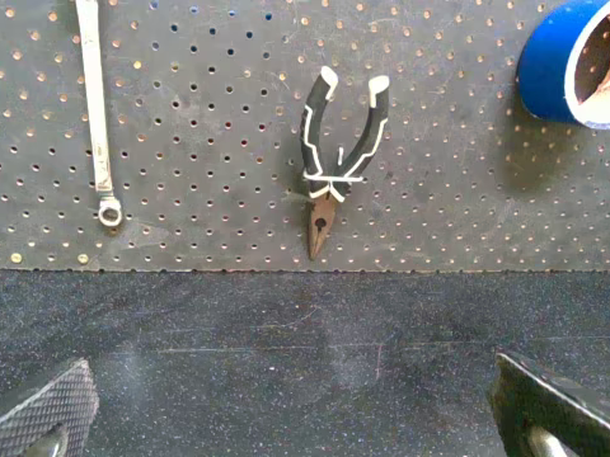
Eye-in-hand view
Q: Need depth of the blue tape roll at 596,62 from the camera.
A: 34.5cm
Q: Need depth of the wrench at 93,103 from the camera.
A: 28.4cm
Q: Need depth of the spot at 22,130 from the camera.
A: 28.6cm
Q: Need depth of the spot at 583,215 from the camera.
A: 41.7cm
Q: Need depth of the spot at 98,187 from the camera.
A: 30.9cm
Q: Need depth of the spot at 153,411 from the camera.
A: 24.3cm
